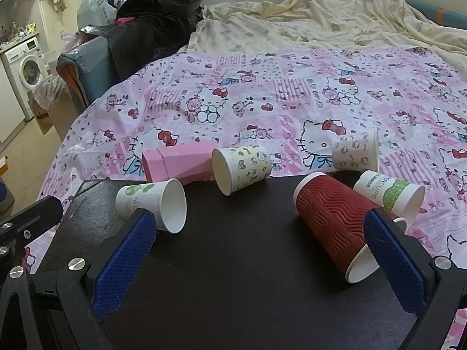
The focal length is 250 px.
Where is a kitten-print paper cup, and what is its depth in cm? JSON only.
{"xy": [243, 166], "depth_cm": 33.8}
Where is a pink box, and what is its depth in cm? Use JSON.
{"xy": [186, 162], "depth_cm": 35.5}
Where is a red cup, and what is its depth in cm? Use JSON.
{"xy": [330, 207], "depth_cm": 25.4}
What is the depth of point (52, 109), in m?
0.73
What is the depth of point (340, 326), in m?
0.19
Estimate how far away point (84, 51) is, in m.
0.51
